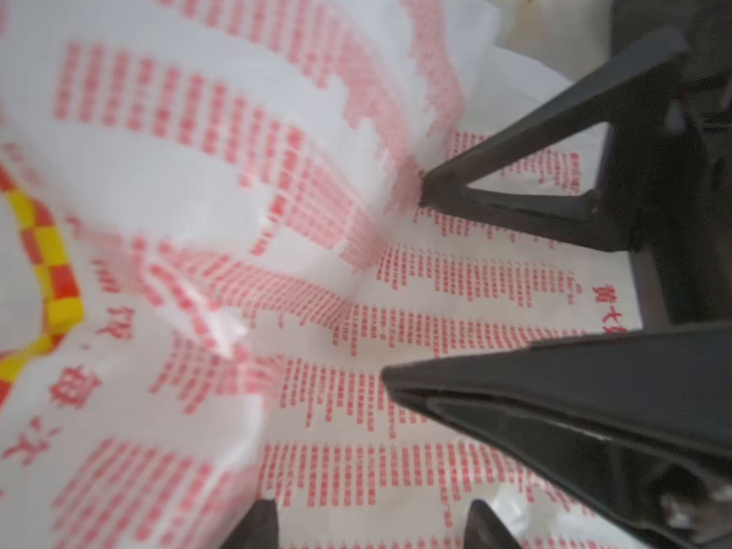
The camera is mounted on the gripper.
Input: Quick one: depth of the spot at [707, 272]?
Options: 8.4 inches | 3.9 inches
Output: 3.9 inches
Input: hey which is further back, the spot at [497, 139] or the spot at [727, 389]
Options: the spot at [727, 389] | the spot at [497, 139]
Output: the spot at [497, 139]
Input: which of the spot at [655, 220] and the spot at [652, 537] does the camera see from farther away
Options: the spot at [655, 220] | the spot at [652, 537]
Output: the spot at [655, 220]
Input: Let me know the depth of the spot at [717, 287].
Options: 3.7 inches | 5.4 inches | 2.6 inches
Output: 3.7 inches
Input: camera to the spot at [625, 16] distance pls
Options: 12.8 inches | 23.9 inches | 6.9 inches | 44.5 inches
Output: 12.8 inches
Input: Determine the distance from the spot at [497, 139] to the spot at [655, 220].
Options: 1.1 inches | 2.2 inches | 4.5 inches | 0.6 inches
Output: 2.2 inches
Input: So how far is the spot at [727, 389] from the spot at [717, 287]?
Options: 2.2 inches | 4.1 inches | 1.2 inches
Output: 2.2 inches
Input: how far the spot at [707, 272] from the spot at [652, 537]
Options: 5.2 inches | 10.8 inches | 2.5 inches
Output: 2.5 inches
